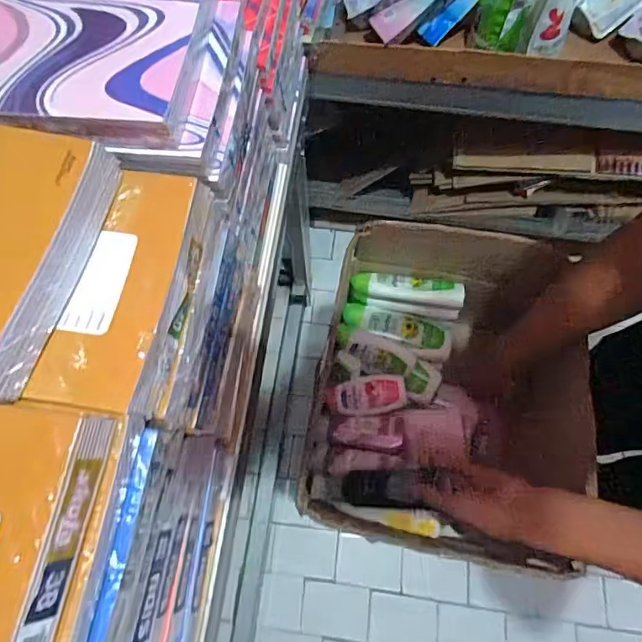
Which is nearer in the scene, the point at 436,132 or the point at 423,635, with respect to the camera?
the point at 436,132

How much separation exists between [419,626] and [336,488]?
2.293ft

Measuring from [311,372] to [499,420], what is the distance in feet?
2.100

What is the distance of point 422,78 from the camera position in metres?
0.691

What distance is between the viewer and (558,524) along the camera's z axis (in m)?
0.487

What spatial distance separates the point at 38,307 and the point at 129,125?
13.2cm

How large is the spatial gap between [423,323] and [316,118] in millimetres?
384

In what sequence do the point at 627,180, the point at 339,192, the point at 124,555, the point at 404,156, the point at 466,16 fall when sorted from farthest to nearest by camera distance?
the point at 339,192, the point at 404,156, the point at 627,180, the point at 466,16, the point at 124,555

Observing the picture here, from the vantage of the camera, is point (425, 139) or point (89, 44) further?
point (425, 139)

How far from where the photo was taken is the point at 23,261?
1.305ft

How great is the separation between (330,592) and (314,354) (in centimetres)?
52.4

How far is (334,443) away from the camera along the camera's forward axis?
2.441ft

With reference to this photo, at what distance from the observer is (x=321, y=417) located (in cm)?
76.8

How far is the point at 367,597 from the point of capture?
1.237m

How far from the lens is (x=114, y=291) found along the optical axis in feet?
1.066

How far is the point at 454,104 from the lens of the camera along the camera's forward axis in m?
0.733

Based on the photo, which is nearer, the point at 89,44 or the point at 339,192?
the point at 89,44

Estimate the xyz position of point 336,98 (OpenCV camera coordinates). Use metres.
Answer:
(0.025, -0.360, 0.743)

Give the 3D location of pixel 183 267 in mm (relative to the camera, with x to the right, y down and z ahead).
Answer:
(-95, -40, 341)

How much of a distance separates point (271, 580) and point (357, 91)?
1057 millimetres

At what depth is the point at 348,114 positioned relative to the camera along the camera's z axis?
0.779 m

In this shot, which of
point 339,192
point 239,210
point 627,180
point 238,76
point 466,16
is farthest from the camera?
point 339,192

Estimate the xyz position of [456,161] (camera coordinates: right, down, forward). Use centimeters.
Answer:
(26.9, -31.9, 93.5)
